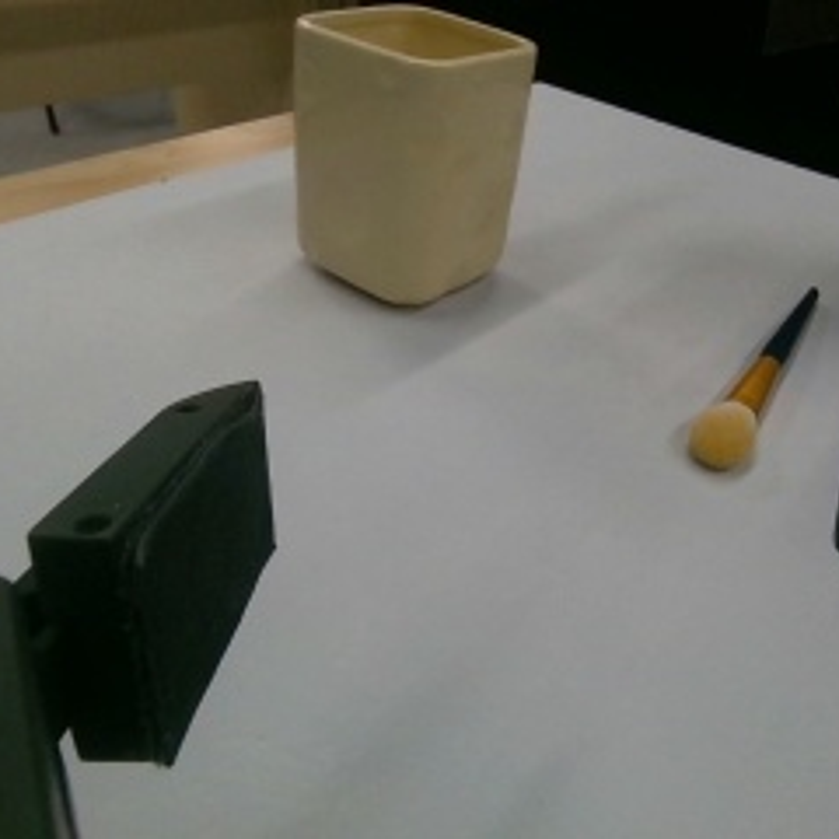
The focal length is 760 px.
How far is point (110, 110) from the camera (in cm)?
238.8
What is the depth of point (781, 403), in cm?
33.1
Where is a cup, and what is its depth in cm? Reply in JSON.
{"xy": [414, 78], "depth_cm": 28.6}
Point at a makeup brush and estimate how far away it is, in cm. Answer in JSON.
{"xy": [721, 431], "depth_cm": 28.6}
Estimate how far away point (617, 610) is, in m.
0.232
